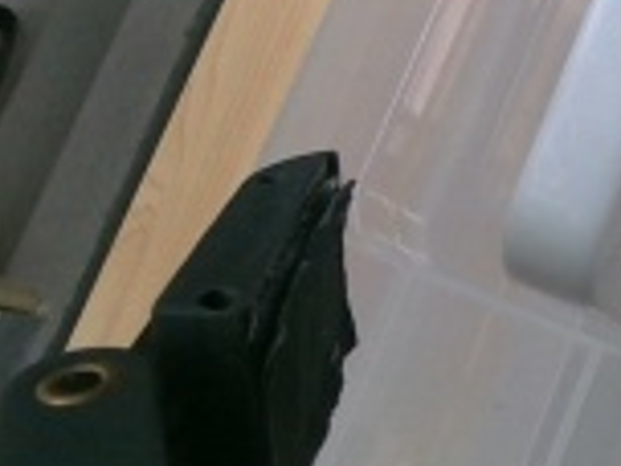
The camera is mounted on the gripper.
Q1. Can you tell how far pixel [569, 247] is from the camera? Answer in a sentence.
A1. The estimated depth of pixel [569, 247] from the camera is 101 mm.

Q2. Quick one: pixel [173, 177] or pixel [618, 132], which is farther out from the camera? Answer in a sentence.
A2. Comparing pixel [618, 132] with pixel [173, 177], the object at greater depth is pixel [173, 177].

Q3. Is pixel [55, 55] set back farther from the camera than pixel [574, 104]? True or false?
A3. True.

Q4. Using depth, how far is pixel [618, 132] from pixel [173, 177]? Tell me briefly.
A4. Straight-line distance, pixel [618, 132] to pixel [173, 177]: 424 mm.

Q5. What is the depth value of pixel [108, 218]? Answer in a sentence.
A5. Pixel [108, 218] has a depth from the camera of 1548 mm.

